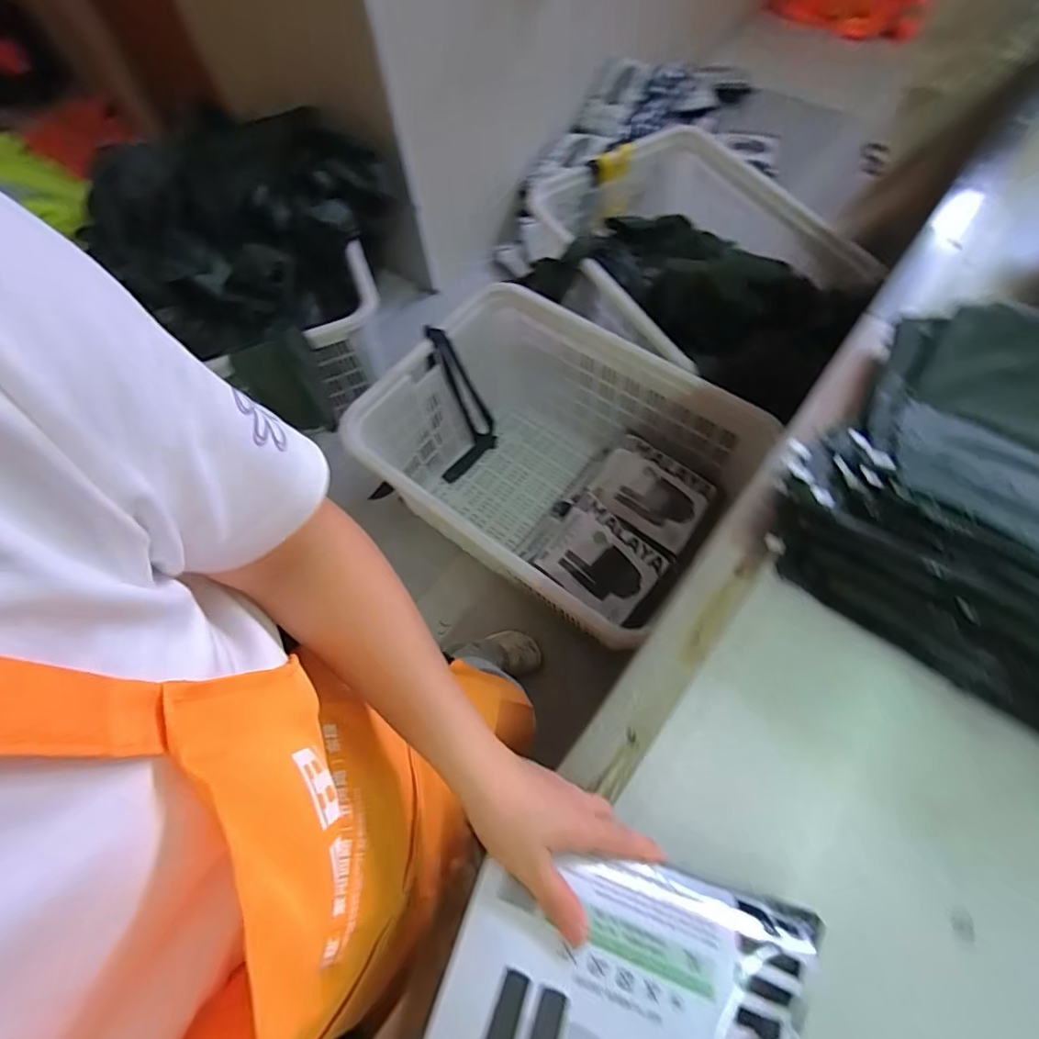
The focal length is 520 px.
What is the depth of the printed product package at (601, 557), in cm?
116.8
